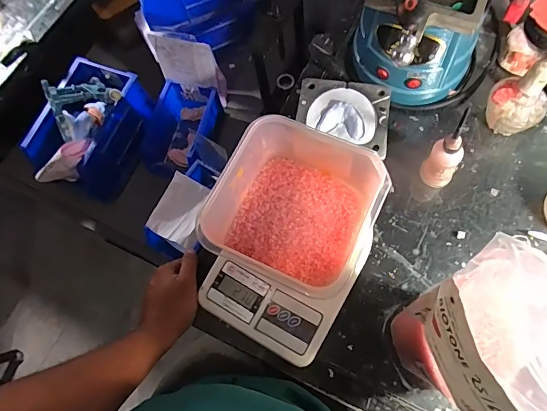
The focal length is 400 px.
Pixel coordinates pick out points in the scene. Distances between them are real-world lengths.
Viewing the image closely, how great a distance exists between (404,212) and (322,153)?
0.153 metres

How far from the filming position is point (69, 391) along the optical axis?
0.349m

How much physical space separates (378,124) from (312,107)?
9.6cm

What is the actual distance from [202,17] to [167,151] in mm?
262

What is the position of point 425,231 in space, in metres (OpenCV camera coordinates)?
(0.205, 0.035, 0.534)

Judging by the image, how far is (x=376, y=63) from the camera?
561 millimetres

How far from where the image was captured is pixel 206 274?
52.7 cm

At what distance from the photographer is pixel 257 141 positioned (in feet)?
1.591

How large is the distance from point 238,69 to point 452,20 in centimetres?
52.8

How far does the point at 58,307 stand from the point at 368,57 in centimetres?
123.1

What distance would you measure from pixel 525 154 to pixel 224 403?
527mm

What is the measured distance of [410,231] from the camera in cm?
53.6

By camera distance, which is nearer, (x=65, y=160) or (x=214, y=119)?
(x=65, y=160)

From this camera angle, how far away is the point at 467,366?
31.4 cm

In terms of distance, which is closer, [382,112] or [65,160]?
[382,112]

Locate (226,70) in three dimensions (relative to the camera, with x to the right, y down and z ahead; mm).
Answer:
(-99, -288, 876)

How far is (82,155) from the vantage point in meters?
0.697

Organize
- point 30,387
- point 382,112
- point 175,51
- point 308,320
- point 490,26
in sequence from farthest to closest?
point 175,51 > point 490,26 > point 382,112 > point 308,320 > point 30,387

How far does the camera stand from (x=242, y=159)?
0.465m

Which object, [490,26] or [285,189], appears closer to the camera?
[285,189]

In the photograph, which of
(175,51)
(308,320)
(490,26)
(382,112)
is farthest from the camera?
(175,51)

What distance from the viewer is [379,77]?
563 mm

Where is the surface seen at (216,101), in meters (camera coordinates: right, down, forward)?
(-0.108, -0.200, 0.788)
